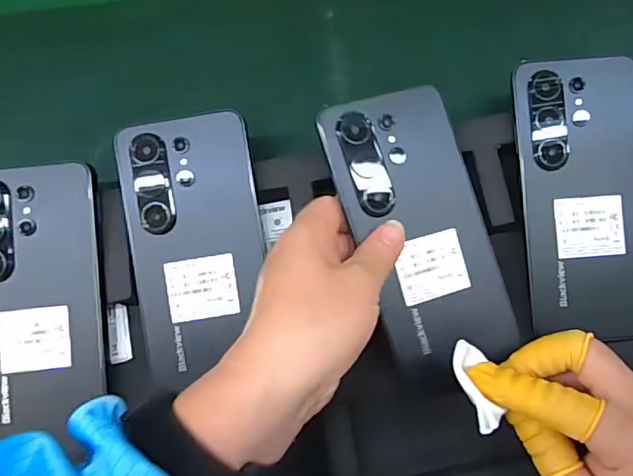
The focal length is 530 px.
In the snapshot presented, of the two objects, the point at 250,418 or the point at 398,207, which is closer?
the point at 250,418

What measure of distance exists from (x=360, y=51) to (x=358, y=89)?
0.032 metres

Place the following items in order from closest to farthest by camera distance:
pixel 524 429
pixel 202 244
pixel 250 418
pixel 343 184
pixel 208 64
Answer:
pixel 250 418
pixel 524 429
pixel 343 184
pixel 202 244
pixel 208 64

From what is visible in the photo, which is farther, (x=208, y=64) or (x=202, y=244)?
(x=208, y=64)

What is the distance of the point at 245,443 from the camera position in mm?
217

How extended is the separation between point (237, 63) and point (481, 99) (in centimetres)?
17.6

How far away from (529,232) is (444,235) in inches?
2.09

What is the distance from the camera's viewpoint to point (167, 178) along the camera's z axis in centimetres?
33.2

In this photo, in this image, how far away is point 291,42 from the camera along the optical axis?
38.9cm

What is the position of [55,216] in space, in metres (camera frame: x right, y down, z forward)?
(-0.150, -0.013, 0.342)

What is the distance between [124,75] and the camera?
411 millimetres

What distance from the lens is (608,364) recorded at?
22.2 centimetres

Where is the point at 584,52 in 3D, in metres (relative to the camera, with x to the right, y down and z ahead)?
(0.192, -0.133, 0.350)

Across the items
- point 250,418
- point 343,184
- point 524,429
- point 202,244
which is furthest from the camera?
point 202,244

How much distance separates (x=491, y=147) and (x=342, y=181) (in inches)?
3.87

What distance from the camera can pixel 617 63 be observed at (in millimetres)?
293

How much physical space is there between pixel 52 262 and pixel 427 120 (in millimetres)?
235

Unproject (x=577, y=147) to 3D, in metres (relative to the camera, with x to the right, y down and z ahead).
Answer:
(0.157, -0.055, 0.295)

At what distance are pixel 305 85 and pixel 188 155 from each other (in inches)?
3.96

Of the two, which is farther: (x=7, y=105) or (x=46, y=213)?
(x=7, y=105)

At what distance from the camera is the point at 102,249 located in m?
0.341

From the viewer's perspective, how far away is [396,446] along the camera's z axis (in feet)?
1.006

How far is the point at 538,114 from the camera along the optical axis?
0.300m
